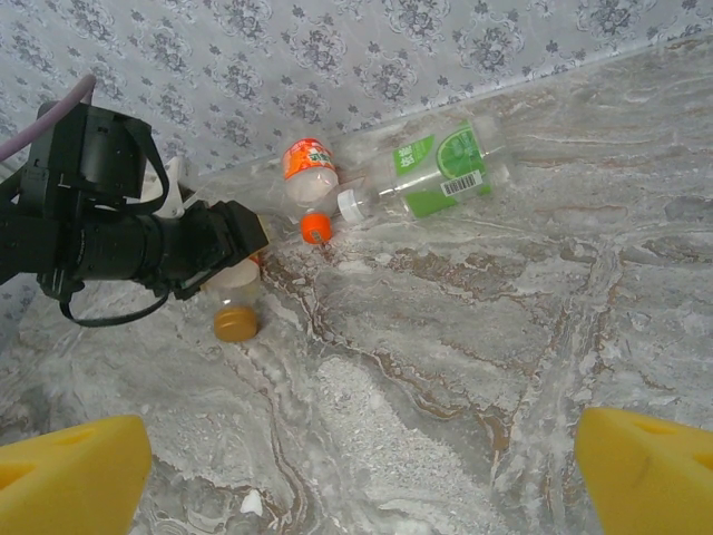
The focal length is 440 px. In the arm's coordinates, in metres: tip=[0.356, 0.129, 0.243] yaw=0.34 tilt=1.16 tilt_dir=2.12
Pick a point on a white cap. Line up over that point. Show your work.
White cap: at (351, 203)
Going straight down, the gripper lands: below the image
Offset right in the image ≈ -0.088 m
Offset up in the image ≈ 0.272 m
Image right, in the arm's axes = (cos(yaw), sin(yaw)) = (cos(0.34), sin(0.34)) = (0.943, 0.333)
Image up, in the arm's axes = (-sin(yaw), cos(yaw)) = (-0.333, 0.943)
Move = offset right × image right + offset up × image up = -0.088 × (0.943, 0.333) + 0.272 × (-0.333, 0.943) = (-0.174, 0.227) m
New position = tip + move = (0.356, 0.129) + (-0.174, 0.227) = (0.182, 0.356) m
Distance to move = √((-0.174)² + 0.227²) = 0.286 m
Lined up already (within 0.02 m)? 0.286 ≥ 0.02, so no
